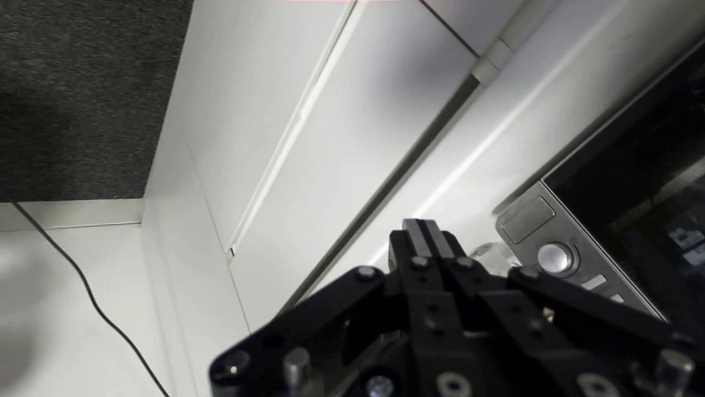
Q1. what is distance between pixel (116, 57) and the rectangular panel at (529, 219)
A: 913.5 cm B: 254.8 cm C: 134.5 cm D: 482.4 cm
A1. C

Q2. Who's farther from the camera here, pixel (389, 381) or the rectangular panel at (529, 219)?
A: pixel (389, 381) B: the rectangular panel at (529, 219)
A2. B

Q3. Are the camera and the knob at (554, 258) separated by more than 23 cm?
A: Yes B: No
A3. A

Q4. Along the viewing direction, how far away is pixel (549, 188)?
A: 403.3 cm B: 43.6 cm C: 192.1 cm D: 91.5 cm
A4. B

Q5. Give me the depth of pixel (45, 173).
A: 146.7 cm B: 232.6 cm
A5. A

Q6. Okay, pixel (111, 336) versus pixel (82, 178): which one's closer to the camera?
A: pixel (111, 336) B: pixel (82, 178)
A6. A

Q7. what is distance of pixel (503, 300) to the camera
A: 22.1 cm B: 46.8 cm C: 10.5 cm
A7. C

